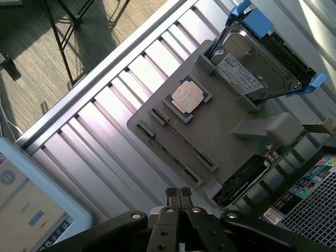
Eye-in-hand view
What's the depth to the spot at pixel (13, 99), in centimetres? 118.6 centimetres
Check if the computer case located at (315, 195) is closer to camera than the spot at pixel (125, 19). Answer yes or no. yes
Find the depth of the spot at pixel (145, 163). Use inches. 14.2 inches
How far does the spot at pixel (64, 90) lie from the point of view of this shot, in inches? 46.6 inches
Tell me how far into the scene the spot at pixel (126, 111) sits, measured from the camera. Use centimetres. 36.0 centimetres
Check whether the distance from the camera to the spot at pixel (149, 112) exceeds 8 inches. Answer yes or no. yes
